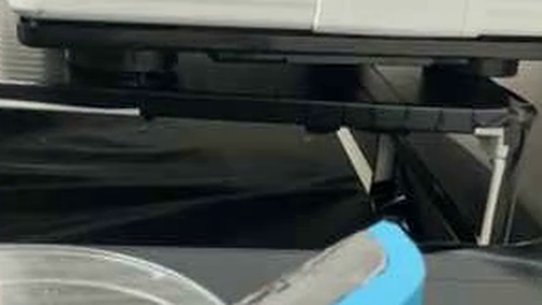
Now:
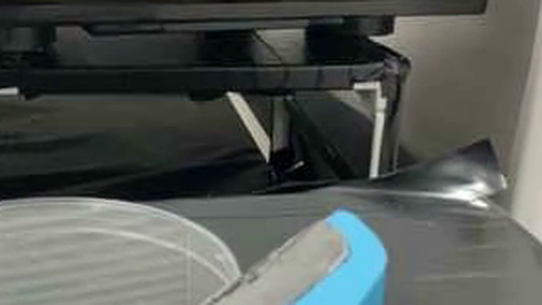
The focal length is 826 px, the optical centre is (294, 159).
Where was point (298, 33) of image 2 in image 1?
[416, 70]
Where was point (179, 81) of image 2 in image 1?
[296, 113]
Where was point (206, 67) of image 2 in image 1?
[325, 100]
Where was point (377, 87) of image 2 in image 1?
[500, 133]
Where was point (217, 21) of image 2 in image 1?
[342, 55]
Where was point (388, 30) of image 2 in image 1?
[511, 71]
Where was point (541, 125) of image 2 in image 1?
out of view
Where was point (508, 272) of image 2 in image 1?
out of view
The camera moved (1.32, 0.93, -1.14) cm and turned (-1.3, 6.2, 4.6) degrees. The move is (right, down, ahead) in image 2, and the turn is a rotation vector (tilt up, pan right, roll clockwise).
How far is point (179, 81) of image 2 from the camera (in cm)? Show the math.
In image 1: (296, 113)
Lens distortion: small
Corrected for the turn = (296, 113) rotated by (1.3, -6.2, -4.6) degrees = (202, 97)
Parallax in x = 202 - 179 = 23 px
Pixels from centre = 202 - 294 = -92 px
Depth = (focal length · move right - pixels from centre · move ahead) / parallax = (826 · 1.32 - (-92) · (-1.14)) / 23 = (1090.32 - 104.88) / 23 = 985.44 / 23 = 42.8 cm
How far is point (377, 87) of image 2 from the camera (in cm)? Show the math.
In image 1: (500, 133)
Lens distortion: small
Corrected for the turn = (500, 133) rotated by (1.3, -6.2, -4.6) degrees = (404, 102)
Parallax in x = 404 - 377 = 27 px
Pixels from centre = 404 - 294 = 110 px
Depth = (focal length · move right - pixels from centre · move ahead) / parallax = (826 · 1.32 - 110 · (-1.14)) / 27 = (1090.32 - (-125.4)) / 27 = 1215.72 / 27 = 45.0 cm
